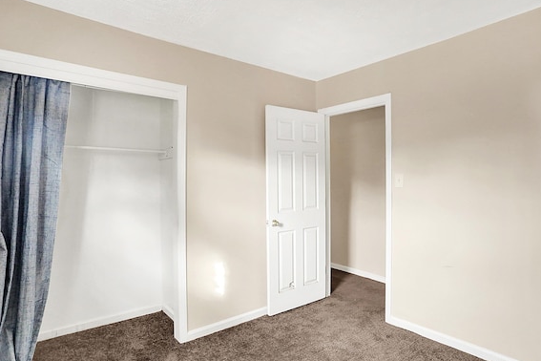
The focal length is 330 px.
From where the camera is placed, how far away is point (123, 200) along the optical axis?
11.0 ft

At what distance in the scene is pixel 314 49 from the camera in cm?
300

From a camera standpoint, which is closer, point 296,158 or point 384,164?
point 296,158

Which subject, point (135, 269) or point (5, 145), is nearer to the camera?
point (5, 145)

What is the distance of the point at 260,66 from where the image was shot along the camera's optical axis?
11.2ft

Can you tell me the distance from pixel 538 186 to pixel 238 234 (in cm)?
243

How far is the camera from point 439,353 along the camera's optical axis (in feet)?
8.45

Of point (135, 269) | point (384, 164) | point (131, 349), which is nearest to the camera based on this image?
point (131, 349)

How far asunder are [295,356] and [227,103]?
7.50ft

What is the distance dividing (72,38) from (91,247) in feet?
6.08

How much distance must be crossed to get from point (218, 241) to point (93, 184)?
4.37 ft

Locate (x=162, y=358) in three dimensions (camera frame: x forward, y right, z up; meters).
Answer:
(2.55, -0.85, -1.40)

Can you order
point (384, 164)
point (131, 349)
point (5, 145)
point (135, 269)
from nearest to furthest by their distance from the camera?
point (5, 145) → point (131, 349) → point (135, 269) → point (384, 164)

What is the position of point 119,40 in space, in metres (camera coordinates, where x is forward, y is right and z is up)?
(2.58, -1.17, 1.08)

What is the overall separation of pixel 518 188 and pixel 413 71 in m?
1.33

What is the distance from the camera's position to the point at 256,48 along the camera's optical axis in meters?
2.97

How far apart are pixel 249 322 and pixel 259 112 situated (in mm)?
2110

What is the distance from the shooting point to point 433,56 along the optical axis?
9.41 feet

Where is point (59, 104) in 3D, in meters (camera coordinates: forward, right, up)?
(2.39, -1.52, 0.55)

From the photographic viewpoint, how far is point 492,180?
251cm

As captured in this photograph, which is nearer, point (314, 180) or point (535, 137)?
point (535, 137)

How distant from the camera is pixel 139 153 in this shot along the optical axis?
3.45 meters

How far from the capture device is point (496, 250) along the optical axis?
8.11 ft
